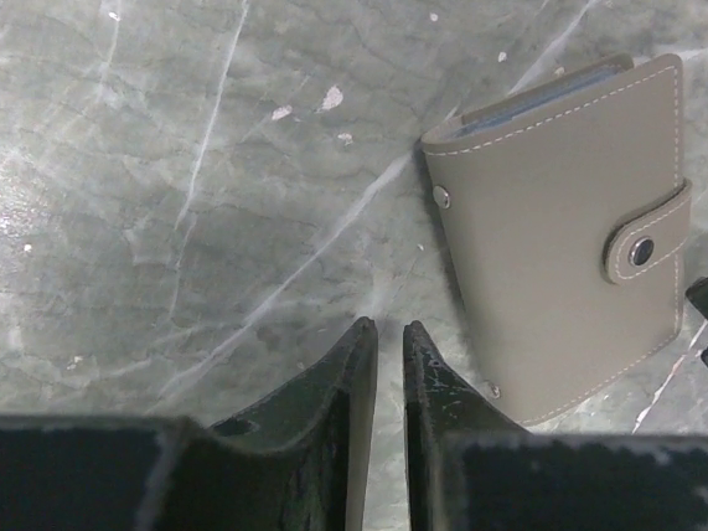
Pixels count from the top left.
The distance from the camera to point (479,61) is 14.2 centimetres.
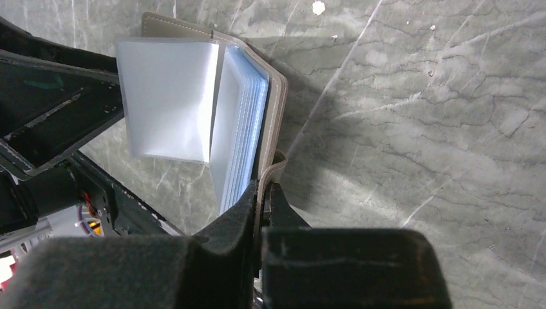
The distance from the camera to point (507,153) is 11.4 centimetres.
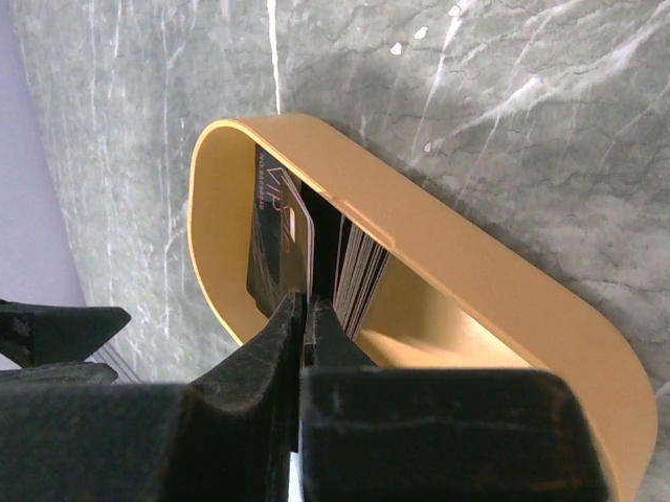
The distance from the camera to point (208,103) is 25.5 centimetres.
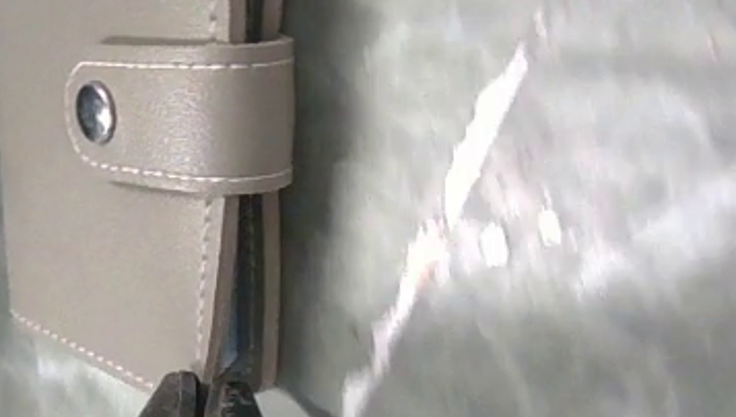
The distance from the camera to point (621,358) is 11.4 centimetres.
